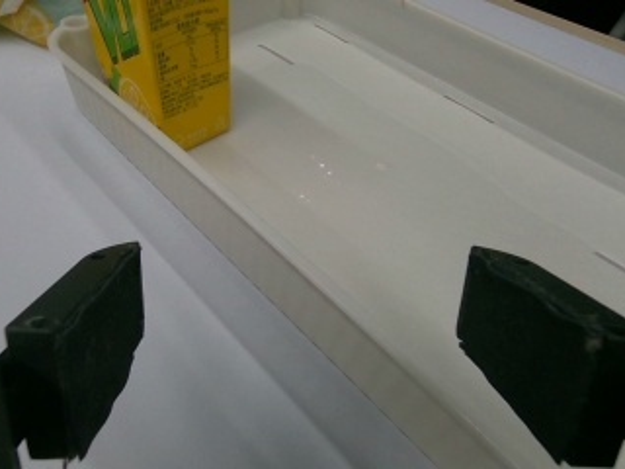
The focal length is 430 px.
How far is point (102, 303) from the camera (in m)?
0.076
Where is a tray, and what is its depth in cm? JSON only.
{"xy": [395, 159], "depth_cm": 22.7}
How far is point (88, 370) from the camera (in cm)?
7.2
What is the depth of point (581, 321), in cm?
6.7
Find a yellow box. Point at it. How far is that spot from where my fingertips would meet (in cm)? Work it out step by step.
Where the fingertips would meet: at (292, 259), depth ≈ 11.2 cm
Yellow box: at (161, 38), depth ≈ 17.2 cm
Forward = object depth - fingertip depth = 17.2 - 11.2 = 6.0 cm
Right of the fingertips ≈ -4.9 cm
Down from the fingertips ≈ -8.6 cm
Distance = √(forward² + right² + down²) = √(6.0² + (-4.9)² + (-8.6)²) = 11.6 cm
